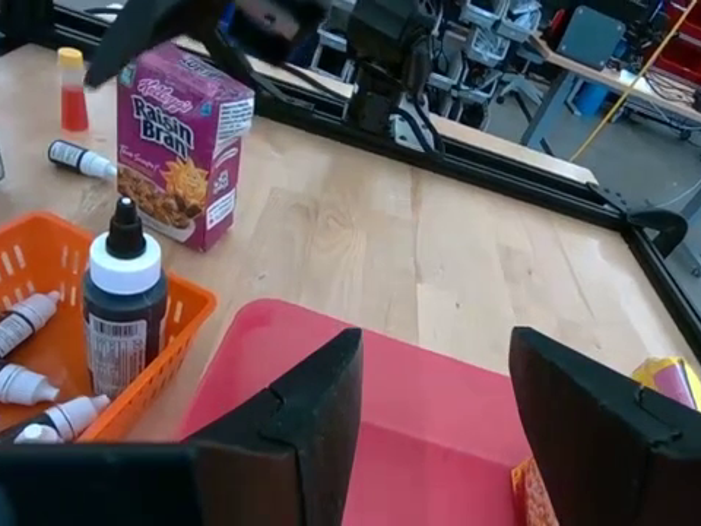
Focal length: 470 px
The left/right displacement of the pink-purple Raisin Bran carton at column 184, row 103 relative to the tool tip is 5.2 in to the left.
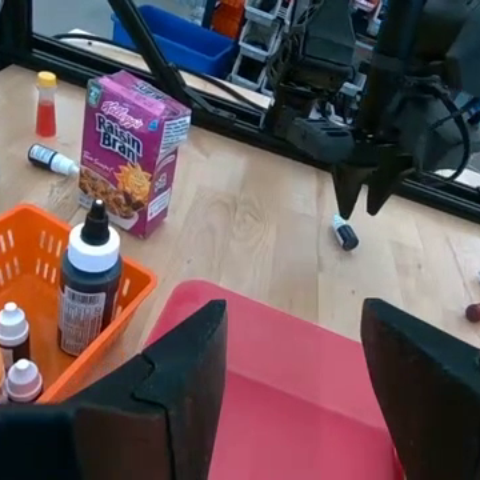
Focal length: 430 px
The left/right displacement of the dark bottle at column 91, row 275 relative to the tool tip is 4.0 in to the left.
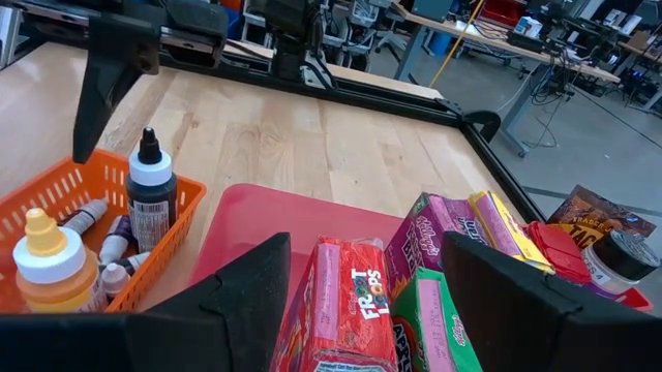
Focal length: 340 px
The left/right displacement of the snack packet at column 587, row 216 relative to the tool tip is 10.0 in to the right.
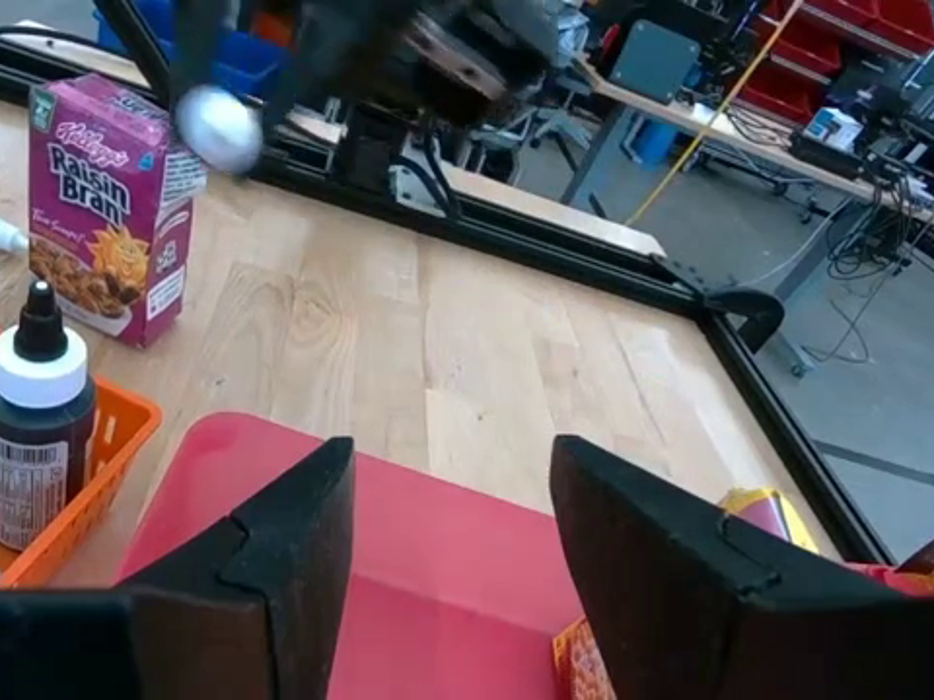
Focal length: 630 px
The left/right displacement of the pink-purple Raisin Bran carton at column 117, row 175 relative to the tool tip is 5.3 in to the left.
